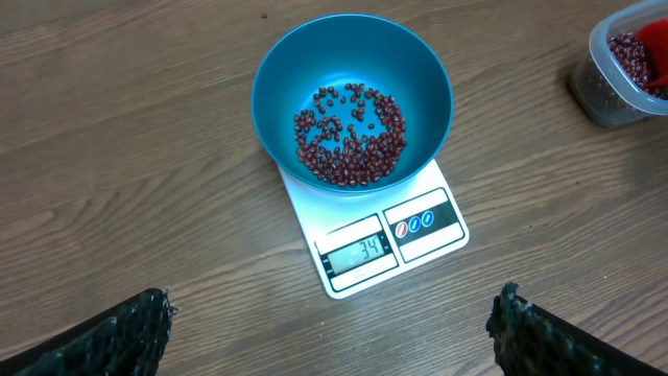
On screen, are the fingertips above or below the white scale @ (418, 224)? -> below
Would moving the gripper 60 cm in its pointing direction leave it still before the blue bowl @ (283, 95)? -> no
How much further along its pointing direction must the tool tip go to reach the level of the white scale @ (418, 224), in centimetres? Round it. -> 21 cm
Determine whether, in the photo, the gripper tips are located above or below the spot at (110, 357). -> above
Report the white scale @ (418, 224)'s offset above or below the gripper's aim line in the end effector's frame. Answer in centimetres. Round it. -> down by 11 cm
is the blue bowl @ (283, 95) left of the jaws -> yes
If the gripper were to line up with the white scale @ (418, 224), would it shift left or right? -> right
